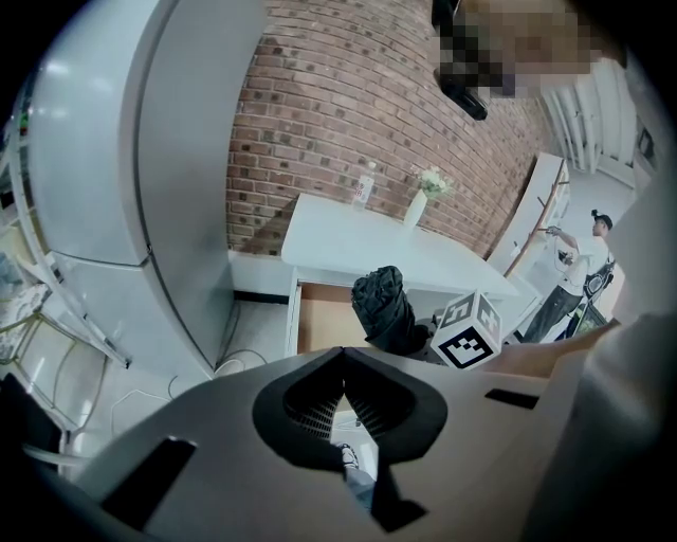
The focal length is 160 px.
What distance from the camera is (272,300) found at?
3.375 ft

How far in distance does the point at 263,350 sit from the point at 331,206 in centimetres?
82.2

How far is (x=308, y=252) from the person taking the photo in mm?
294

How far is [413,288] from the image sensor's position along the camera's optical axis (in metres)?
0.392

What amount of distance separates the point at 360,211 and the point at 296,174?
34.7cm

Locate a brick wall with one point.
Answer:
[349, 105]

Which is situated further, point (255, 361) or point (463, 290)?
point (255, 361)

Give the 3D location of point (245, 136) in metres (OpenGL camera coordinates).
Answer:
(-0.413, 0.579, -0.511)

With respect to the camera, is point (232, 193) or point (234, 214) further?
point (234, 214)

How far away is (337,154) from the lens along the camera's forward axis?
2.121 feet

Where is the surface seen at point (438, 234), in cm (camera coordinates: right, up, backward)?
(67.9, 24.3, -100.2)

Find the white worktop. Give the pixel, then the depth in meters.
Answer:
(349,238), 0.416 meters

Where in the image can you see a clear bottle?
(365, 190)

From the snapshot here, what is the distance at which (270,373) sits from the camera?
6.5cm

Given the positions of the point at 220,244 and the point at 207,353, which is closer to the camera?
the point at 207,353

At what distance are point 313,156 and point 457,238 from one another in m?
1.187

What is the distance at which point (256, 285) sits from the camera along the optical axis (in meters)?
0.941

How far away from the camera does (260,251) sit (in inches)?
33.95

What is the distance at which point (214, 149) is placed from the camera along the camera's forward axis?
38.0 cm

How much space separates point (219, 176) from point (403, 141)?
85.5cm
